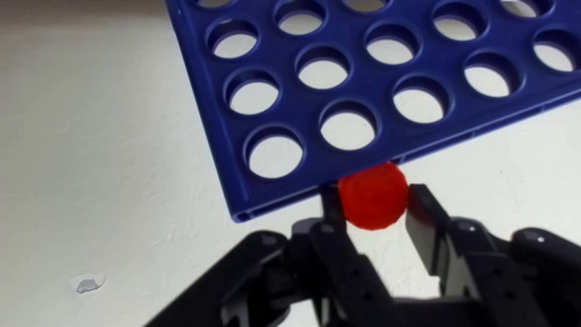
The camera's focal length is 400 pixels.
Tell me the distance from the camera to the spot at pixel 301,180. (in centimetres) ~16.3 cm.
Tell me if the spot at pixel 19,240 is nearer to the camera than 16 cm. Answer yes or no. No.
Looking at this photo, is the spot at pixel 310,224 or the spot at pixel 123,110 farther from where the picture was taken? The spot at pixel 123,110.
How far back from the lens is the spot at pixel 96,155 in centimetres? ~31.6 cm.
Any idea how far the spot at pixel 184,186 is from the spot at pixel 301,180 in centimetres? ~19.0 cm.
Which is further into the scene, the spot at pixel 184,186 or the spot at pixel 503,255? The spot at pixel 184,186.
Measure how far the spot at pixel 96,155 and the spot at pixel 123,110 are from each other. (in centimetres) ~4.5 cm.
